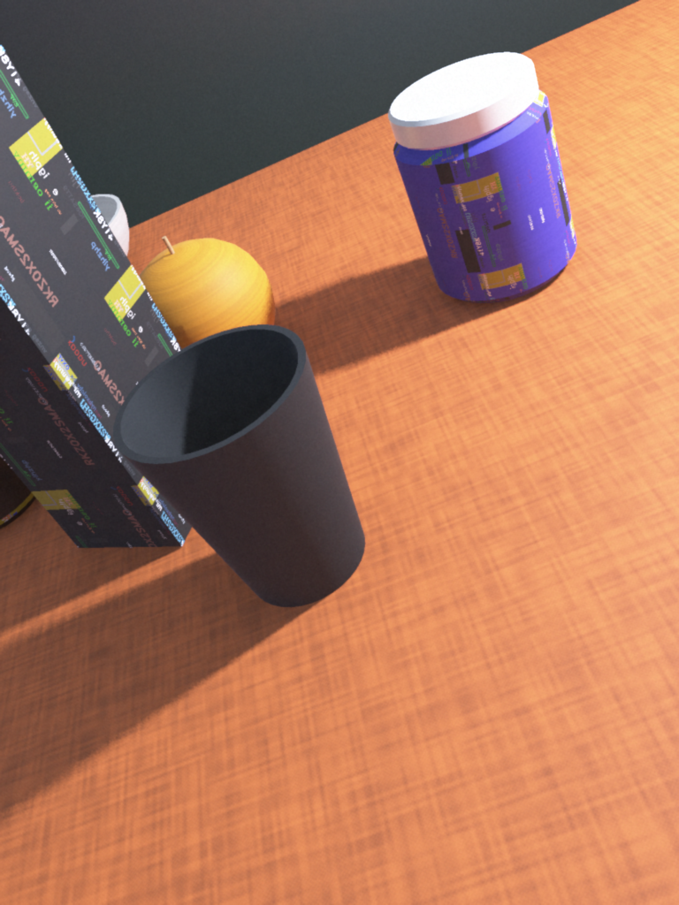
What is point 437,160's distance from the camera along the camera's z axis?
1.300 ft

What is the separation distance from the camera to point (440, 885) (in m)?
0.24

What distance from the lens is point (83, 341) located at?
34.1 centimetres

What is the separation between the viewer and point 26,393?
1.121 ft

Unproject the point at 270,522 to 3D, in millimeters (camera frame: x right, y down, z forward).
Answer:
(-25, 25, 298)

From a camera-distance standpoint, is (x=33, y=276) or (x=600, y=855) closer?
(x=600, y=855)

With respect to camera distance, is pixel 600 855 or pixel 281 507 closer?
pixel 600 855

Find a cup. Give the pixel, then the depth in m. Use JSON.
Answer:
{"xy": [255, 475], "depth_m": 0.282}

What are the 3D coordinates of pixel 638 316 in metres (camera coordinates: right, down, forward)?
(0.143, -0.065, 0.395)

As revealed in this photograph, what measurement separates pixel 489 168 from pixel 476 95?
0.03 m

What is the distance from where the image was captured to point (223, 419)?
0.34m

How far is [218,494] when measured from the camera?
28.4 cm

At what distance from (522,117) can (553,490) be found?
0.18 meters

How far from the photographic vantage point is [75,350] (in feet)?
1.11

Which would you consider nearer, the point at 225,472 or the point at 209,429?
the point at 225,472

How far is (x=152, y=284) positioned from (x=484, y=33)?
724 mm

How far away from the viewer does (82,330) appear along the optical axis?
34.1 centimetres

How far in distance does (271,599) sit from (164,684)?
5.4 centimetres
